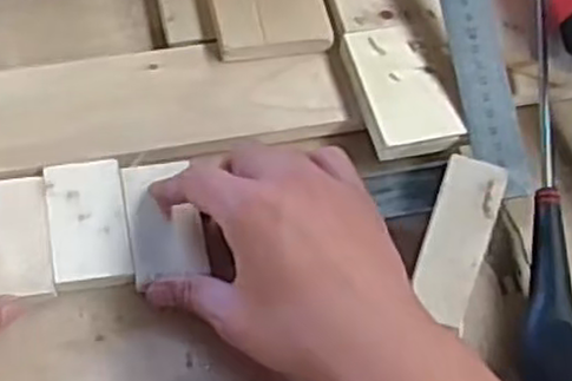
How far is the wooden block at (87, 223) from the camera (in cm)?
47.5
